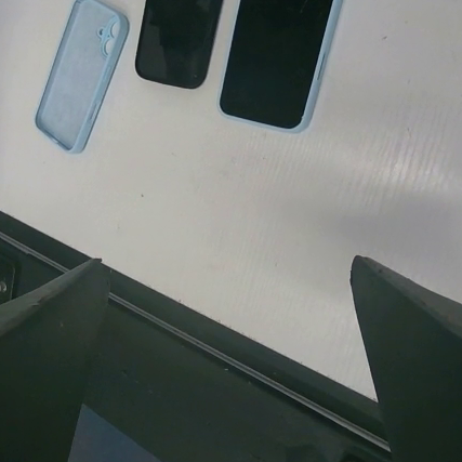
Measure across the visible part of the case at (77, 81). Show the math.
Real span ≈ 15.3 cm
Edge pixels: (55, 141), (106, 4)
Span in pixels = √((106 - 55)² + (141 - 4)²) = 146 px
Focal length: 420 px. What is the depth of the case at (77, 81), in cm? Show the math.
Depth = focal length · real span / span in pixels = 420 · 15.3 / 146 = 44.0 cm
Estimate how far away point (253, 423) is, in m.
0.368
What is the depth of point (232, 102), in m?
0.346
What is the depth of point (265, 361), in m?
0.365
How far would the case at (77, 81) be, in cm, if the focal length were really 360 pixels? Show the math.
Depth = focal length · real span / span in pixels = 360 · 15.3 / 146 = 37.7 cm
